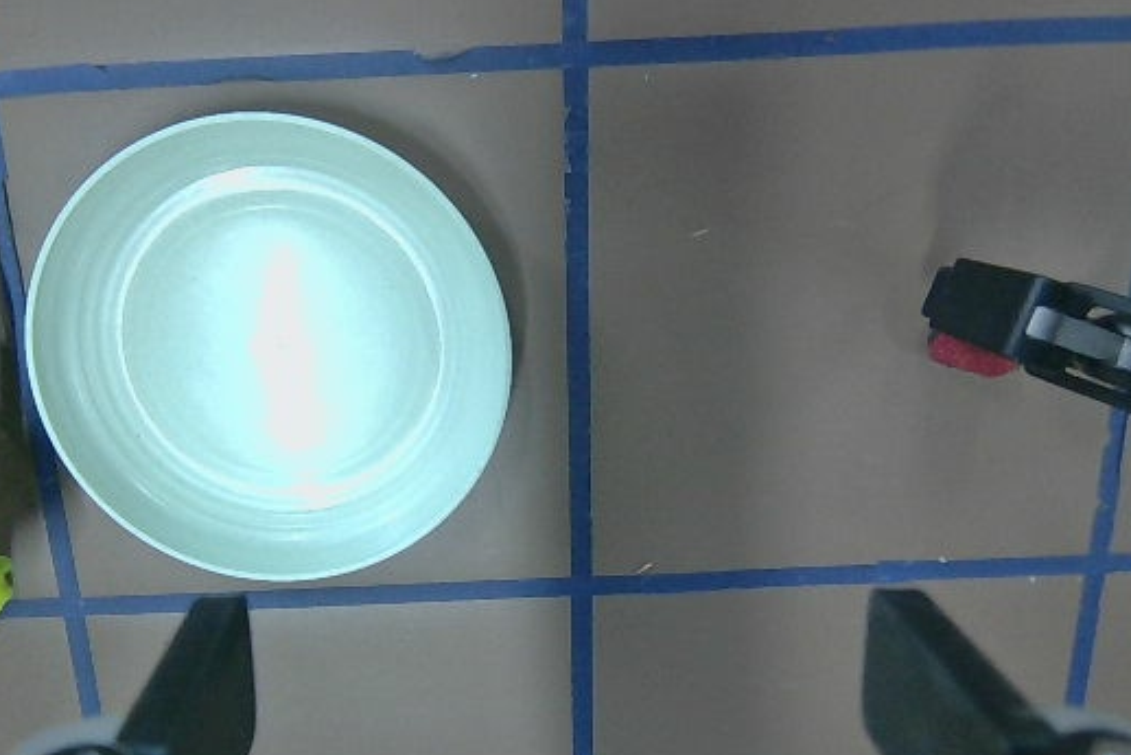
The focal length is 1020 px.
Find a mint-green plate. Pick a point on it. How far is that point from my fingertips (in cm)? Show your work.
Where the fingertips would meet: pixel (556, 612), depth ≈ 15.9 cm
Mint-green plate: pixel (270, 329), depth ≈ 42.8 cm
Ahead = object depth − fingertip depth = 42.8 − 15.9 = 26.9 cm
Right of the fingertips ≈ -10.0 cm
Down from the fingertips ≈ -5.3 cm
Total distance = √(ahead² + right² + down²) = √(26.9² + (-10.0)² + (-5.3)²) = 29.2 cm
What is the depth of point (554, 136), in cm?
41.2
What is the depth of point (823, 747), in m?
0.502
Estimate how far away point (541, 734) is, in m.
0.498
